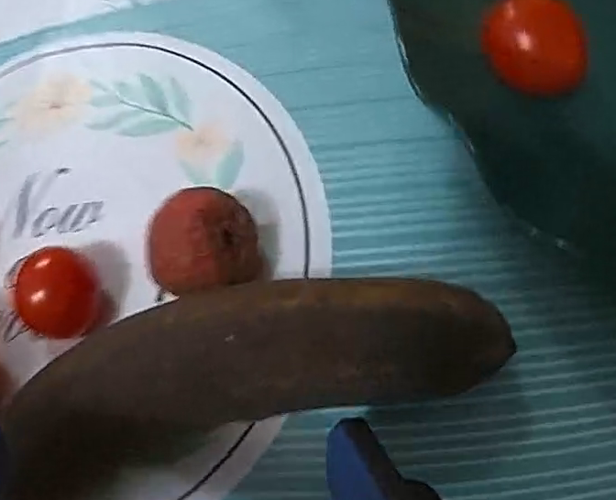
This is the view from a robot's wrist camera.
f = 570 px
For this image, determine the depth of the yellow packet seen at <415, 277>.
The camera can't see the yellow packet from here.

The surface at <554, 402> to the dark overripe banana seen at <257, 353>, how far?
0.086 meters.

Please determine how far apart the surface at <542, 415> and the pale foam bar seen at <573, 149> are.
I don't see a pale foam bar.

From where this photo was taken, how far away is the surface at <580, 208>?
0.146 meters.

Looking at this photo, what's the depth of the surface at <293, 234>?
0.167 meters.

